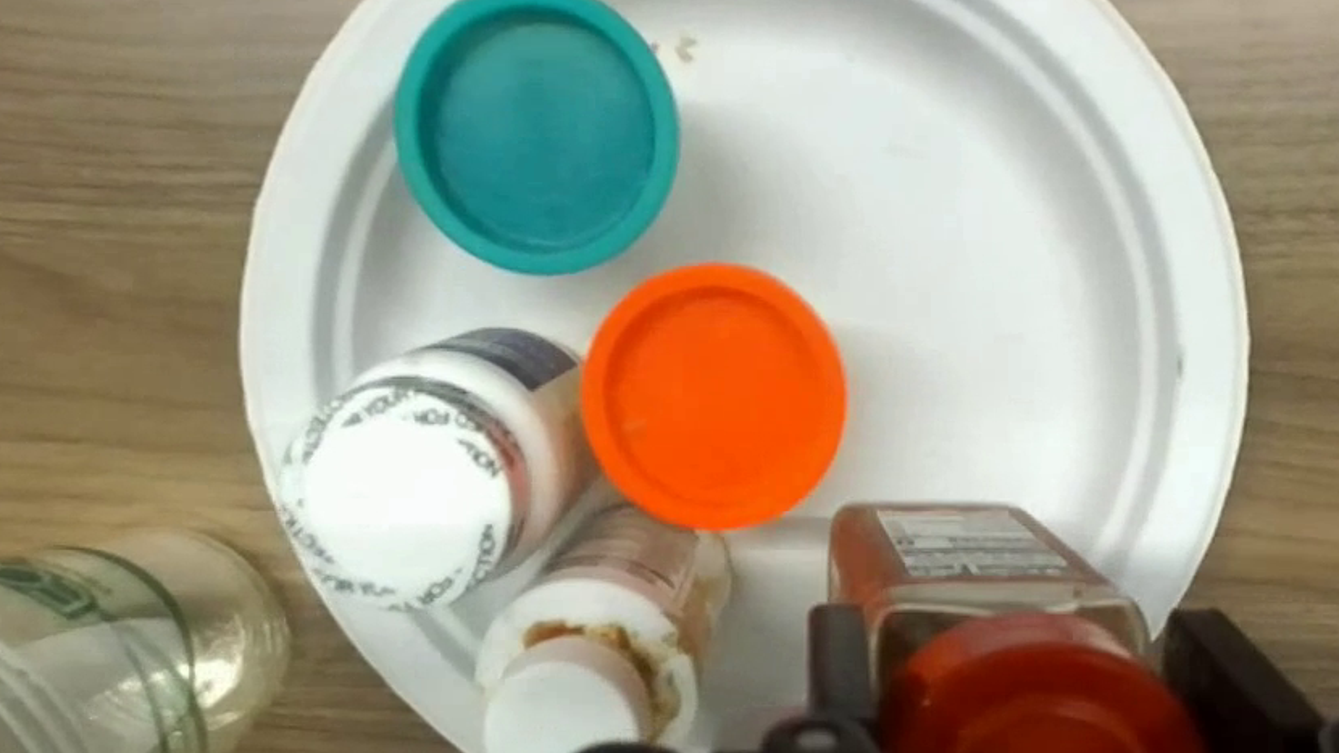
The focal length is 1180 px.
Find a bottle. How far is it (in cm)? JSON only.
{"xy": [597, 642], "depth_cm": 20.9}
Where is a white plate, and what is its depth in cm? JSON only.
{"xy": [941, 150], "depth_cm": 26.3}
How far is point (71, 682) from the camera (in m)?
0.205
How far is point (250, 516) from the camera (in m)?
0.291
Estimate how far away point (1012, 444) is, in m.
0.279
